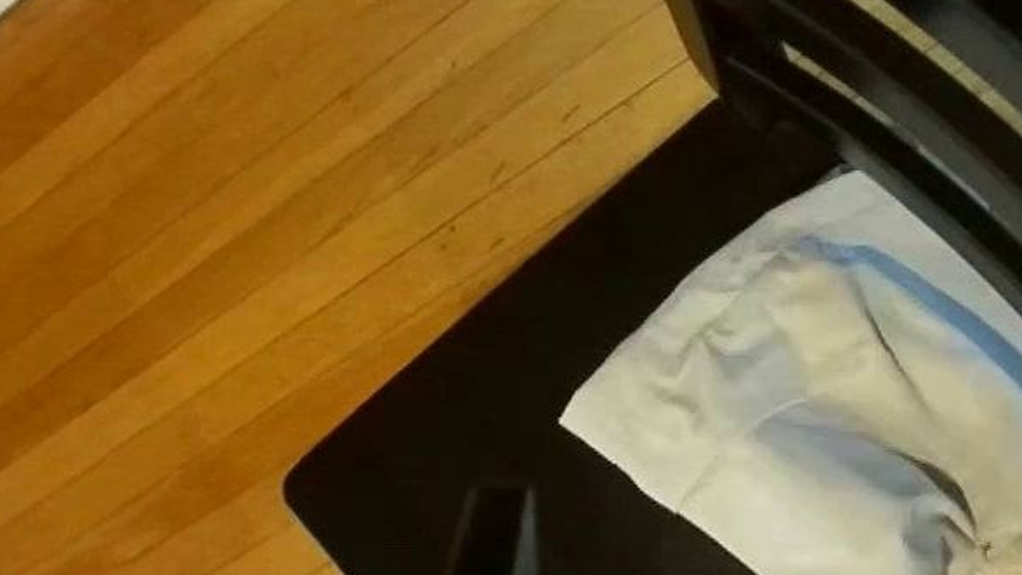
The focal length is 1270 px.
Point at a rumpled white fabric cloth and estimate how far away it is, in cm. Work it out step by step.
Position in the image: (807, 412)
Opposite edges: (691, 275), (974, 545)
Apparent size = √((974 − 691)² + (545 − 275)²) = 391 px
Physical size ≈ 22.8 cm
Distance = focal length × physical size ÷ apparent size = 1270 × 22.8 ÷ 391 = 74.1 cm
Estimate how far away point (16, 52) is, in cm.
154.8
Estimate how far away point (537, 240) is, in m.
1.34
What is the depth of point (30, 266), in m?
1.55
